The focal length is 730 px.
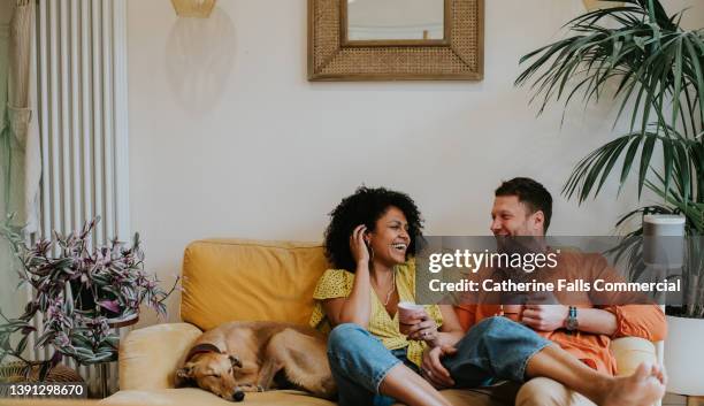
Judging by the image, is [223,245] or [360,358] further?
[223,245]

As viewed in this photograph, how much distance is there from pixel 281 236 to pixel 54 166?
922 mm

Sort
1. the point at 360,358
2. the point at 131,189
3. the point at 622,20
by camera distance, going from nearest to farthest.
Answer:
the point at 360,358 < the point at 622,20 < the point at 131,189

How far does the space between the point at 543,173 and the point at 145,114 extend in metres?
1.57

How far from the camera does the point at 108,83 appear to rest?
283 centimetres

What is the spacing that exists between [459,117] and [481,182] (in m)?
0.26

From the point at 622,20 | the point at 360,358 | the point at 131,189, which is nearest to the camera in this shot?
the point at 360,358

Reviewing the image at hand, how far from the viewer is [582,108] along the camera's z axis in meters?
2.71

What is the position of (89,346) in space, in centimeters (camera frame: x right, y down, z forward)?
(-82, 45, 228)

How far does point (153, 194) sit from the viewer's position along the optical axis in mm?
2953

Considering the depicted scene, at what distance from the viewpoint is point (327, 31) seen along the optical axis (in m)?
2.77

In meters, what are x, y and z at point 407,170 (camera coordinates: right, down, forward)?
(0.21, -0.12, 2.81)

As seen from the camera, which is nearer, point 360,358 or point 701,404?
point 360,358

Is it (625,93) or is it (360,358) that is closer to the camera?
(360,358)

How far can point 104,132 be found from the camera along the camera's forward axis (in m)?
2.86

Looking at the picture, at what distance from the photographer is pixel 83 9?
281cm

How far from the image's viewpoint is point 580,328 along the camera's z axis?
215cm

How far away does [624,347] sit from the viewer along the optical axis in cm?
211

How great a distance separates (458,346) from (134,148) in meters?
1.55

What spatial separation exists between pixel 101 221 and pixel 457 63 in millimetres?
1515

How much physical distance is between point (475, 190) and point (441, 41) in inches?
22.5

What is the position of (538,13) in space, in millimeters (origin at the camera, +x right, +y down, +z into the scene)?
(689, -699, 2701)

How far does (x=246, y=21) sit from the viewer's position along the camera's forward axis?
2.83 m
